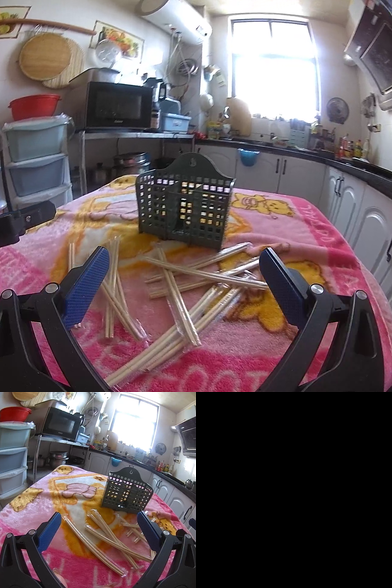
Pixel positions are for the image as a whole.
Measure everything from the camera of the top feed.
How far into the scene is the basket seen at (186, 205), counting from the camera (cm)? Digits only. 33.8
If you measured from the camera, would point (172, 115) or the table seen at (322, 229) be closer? table seen at (322, 229)
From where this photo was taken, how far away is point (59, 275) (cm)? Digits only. 20.8
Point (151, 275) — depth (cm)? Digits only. 25.0
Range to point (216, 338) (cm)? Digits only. 15.7
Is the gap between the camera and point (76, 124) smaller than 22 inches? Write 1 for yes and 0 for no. 0
